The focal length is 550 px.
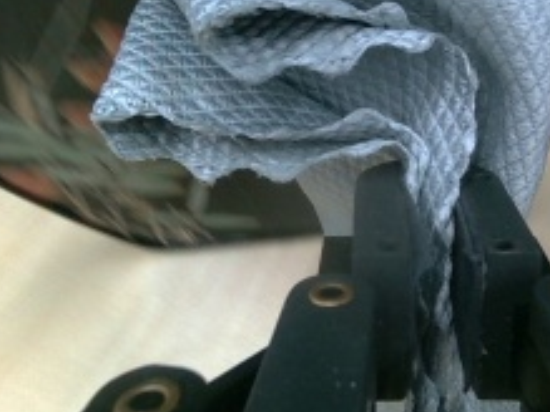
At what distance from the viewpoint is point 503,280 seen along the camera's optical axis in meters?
0.069

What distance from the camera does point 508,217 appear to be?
0.078m

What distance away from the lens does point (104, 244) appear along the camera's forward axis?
21.8 cm

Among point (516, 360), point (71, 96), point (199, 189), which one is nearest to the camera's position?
point (516, 360)

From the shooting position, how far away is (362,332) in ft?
0.199

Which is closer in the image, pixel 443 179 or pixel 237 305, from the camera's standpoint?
pixel 443 179

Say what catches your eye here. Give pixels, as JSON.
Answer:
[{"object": "folded grey cloth", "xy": [367, 61]}]

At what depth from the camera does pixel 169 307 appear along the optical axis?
8.09 inches

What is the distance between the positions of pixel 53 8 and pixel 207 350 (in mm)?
121

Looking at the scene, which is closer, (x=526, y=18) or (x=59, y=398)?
(x=526, y=18)

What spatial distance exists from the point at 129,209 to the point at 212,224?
0.028 metres

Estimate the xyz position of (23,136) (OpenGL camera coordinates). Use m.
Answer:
(-0.065, 0.019, -0.158)

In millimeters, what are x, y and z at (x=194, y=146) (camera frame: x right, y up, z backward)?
(-13, 10, -96)

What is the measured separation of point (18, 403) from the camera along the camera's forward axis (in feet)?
0.654

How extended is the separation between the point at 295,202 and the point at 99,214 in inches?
2.52

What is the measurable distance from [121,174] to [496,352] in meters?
0.130

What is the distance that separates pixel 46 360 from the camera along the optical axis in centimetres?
20.4

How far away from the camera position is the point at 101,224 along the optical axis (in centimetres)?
19.7
